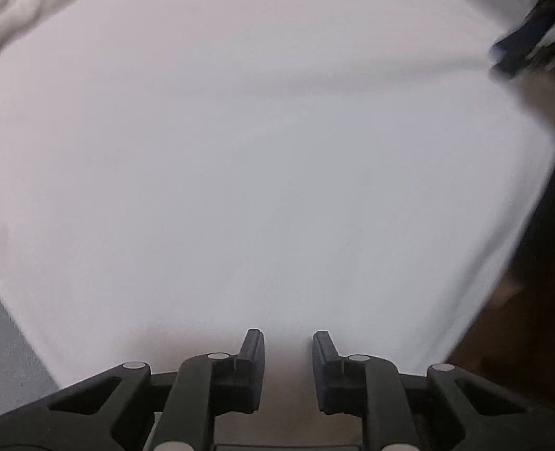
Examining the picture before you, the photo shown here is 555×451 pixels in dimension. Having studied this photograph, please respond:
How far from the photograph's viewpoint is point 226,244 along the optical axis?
0.20m

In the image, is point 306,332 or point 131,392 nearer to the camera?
point 131,392

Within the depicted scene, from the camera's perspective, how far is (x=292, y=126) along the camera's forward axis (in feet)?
0.75

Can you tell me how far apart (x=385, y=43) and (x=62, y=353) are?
11.65 inches

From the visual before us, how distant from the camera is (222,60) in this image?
0.24 metres

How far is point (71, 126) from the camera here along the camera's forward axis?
0.686 feet

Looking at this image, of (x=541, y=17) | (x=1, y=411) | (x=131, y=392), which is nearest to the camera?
(x=131, y=392)

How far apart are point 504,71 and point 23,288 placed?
0.38 meters

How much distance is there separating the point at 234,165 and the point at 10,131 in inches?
6.06

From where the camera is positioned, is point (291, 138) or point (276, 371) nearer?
point (276, 371)

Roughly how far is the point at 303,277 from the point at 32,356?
0.498 feet

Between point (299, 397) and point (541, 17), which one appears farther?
point (541, 17)

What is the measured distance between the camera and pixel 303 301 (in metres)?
0.19

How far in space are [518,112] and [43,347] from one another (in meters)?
0.37

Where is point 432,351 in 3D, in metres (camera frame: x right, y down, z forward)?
(0.085, 0.068, 0.191)

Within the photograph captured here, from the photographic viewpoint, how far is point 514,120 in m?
0.26

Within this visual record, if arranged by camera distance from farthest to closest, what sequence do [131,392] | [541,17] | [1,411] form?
[541,17] → [1,411] → [131,392]

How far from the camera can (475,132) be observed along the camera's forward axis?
9.71 inches

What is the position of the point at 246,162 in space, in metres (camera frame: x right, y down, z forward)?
(-0.018, -0.036, 0.215)

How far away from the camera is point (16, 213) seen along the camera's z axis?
0.616ft

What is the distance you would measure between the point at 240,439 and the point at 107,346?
0.08 metres

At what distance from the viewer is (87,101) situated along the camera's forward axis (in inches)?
8.52

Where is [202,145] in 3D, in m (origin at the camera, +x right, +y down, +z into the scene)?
(-0.043, -0.046, 0.214)
